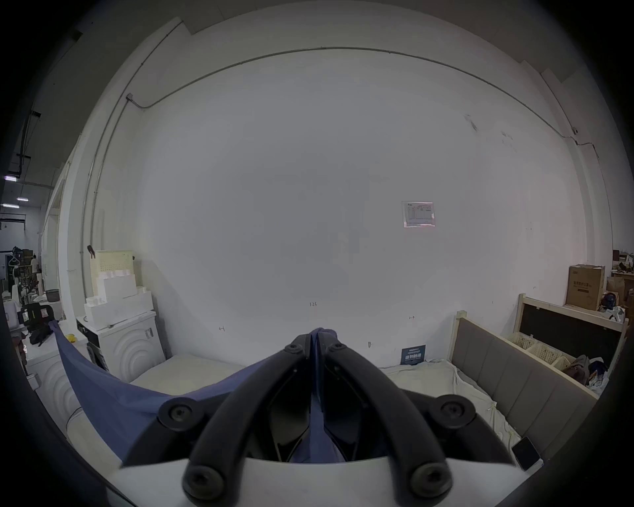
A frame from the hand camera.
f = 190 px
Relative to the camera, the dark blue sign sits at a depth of 103.8 centimeters.
